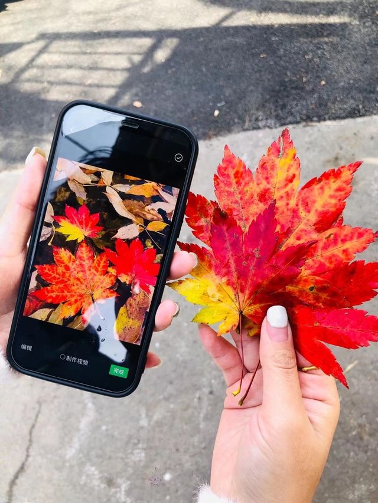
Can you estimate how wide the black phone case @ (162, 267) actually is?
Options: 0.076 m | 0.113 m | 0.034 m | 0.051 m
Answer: 0.076 m
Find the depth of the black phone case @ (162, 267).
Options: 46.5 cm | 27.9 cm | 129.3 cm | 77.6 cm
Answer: 27.9 cm
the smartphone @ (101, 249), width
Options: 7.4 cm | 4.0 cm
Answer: 7.4 cm
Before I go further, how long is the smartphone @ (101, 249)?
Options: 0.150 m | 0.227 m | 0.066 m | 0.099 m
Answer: 0.150 m
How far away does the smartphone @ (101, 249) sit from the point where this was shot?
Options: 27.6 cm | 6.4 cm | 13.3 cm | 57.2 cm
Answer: 27.6 cm
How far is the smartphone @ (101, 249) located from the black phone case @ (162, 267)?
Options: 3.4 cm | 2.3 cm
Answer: 3.4 cm
